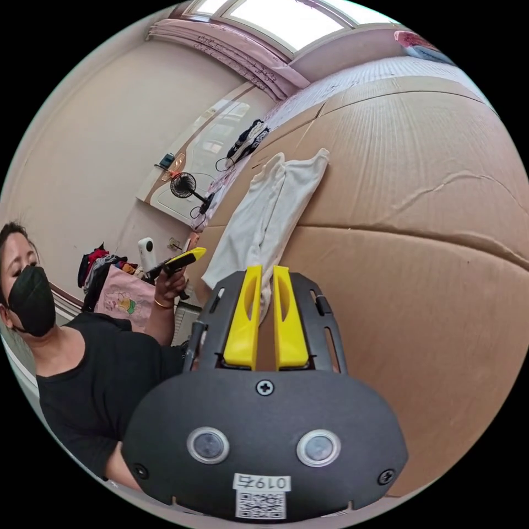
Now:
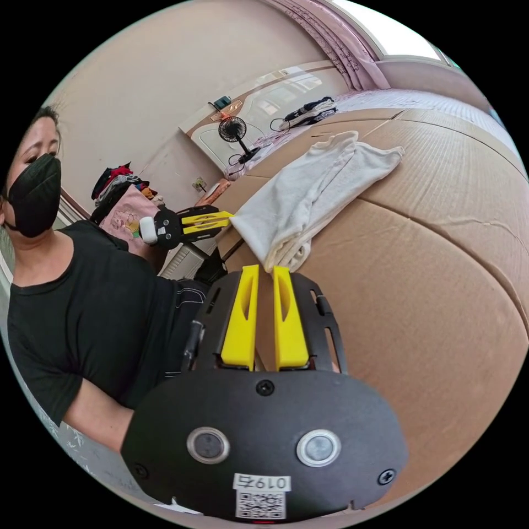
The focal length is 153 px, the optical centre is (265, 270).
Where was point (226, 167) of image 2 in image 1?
[191, 221]
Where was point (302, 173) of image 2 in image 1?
[247, 215]
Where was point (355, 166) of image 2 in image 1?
[289, 189]
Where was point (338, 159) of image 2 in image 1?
[271, 190]
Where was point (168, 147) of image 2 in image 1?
[133, 219]
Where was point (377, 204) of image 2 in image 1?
[316, 226]
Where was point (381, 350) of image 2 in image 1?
[352, 374]
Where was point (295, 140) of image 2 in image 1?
[240, 175]
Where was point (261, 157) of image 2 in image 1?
[217, 202]
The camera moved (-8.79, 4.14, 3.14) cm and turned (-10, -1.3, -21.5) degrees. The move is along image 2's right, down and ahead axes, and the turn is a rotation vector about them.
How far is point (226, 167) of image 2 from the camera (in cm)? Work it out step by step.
Match in image 1: (191, 221)
Lens distortion: too large to triangulate
Depth by eye ≈ 176.3 cm
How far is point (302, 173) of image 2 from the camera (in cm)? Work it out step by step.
Match in image 1: (247, 215)
Lens distortion: too large to triangulate
Depth by eye ≈ 47.2 cm
